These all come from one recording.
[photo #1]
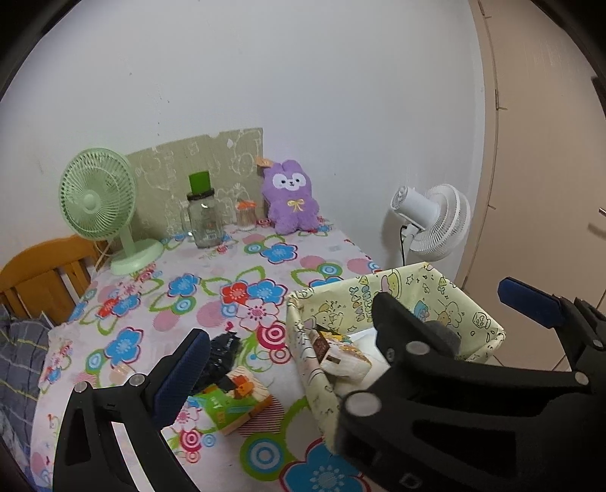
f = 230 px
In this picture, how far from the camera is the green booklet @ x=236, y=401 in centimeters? 20.4 centimetres
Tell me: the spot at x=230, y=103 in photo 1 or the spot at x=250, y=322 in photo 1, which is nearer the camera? The spot at x=250, y=322 in photo 1
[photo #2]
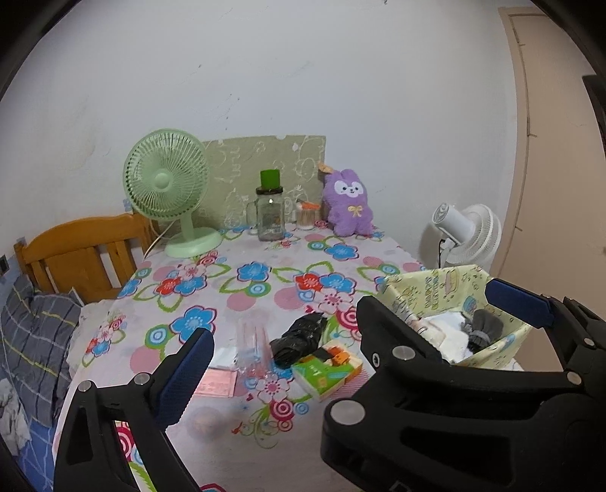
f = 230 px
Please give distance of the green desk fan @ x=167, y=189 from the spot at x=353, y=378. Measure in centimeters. 48.8 centimetres
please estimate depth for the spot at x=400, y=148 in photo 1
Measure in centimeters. 73.4 centimetres
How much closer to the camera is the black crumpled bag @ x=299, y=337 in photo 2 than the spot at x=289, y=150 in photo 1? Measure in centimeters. 35.9 centimetres
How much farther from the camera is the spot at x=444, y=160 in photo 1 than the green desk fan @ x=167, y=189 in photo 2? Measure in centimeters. 39.8 centimetres
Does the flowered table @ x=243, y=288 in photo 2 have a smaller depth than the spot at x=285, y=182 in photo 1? Yes
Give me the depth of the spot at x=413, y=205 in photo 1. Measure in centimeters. 66.6 centimetres
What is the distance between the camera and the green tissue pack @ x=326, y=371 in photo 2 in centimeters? 24.8 centimetres
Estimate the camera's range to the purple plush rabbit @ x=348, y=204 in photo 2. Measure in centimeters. 63.4 centimetres
